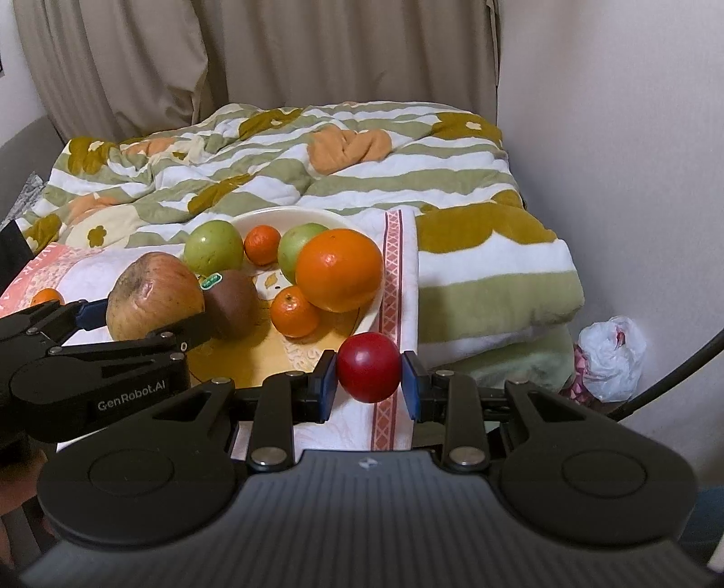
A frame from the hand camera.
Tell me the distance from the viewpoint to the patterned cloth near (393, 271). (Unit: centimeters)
Around 29cm.
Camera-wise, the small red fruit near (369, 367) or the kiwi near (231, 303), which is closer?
The small red fruit.
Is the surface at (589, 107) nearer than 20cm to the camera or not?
No.
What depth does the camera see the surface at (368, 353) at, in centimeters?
Around 14cm.
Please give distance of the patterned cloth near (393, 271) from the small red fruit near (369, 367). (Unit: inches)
Around 6in.
